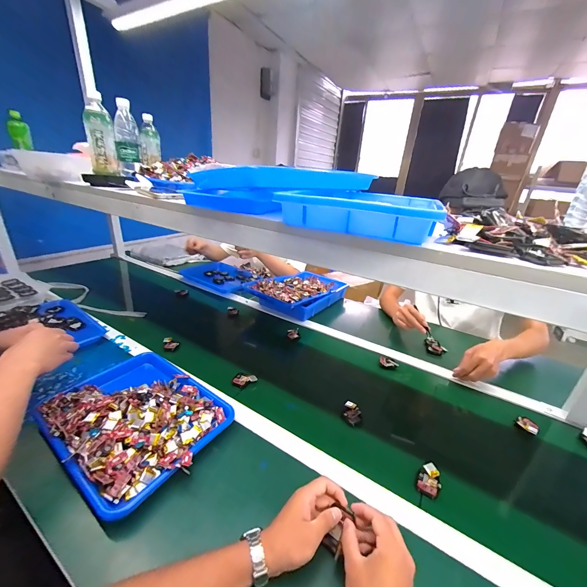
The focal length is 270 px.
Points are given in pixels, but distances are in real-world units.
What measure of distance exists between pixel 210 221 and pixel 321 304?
589 mm

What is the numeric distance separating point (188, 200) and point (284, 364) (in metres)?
0.91

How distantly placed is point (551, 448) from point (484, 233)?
72.2 centimetres

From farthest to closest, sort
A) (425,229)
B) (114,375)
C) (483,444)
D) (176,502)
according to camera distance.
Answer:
1. (483,444)
2. (114,375)
3. (176,502)
4. (425,229)

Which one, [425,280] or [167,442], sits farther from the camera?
[167,442]

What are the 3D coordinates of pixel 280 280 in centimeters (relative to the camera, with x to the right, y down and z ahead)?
(-5.4, -5.4, 115.5)

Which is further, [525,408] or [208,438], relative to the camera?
[525,408]

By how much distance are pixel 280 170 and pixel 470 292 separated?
12.33 inches

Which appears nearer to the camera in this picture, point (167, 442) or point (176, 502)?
point (176, 502)

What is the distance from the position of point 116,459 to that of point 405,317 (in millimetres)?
785

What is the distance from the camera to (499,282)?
33.6cm

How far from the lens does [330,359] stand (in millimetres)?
1291

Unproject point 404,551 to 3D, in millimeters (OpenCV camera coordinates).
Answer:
(128, 296, 315)

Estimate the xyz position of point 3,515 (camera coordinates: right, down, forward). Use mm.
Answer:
(-570, 436, 539)

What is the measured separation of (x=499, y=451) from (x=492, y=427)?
0.247ft

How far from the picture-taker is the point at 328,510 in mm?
380

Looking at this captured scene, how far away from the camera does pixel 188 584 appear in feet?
0.99

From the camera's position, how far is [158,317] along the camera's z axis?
108.4cm

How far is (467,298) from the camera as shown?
357 mm

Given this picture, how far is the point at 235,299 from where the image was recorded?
1.08 meters

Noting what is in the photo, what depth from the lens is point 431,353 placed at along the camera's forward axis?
84.6 cm

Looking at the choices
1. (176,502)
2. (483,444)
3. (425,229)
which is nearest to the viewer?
(425,229)

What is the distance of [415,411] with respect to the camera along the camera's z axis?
1.22 m
